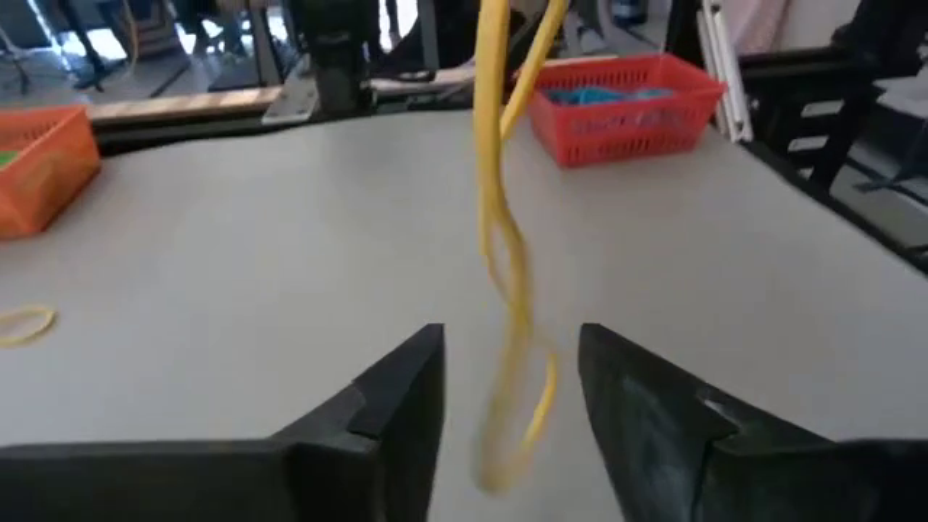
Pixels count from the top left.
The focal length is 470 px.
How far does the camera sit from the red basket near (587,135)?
approx. 37.8cm

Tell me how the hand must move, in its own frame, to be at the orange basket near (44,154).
35.0cm left, 1.3cm up and 28.2cm forward

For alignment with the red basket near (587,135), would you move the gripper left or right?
right

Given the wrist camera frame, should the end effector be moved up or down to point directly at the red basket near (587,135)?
up

